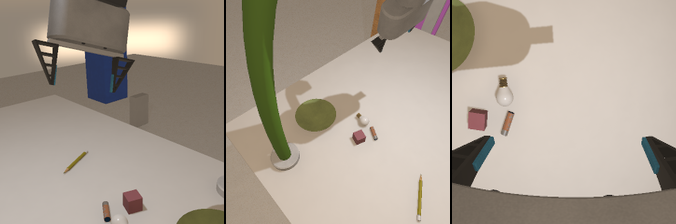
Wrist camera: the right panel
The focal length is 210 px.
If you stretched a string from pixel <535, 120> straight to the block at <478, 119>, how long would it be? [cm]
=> Just about 11.8 cm.
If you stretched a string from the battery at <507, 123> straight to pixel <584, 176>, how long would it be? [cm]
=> Just about 22.1 cm.
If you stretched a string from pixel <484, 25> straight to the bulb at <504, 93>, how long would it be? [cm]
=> Just about 14.3 cm.
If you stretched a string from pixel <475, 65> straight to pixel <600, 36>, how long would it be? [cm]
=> Just about 26.8 cm.
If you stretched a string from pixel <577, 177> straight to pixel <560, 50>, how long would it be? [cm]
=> Just about 29.3 cm.
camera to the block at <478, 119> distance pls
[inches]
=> About 14.7 in.
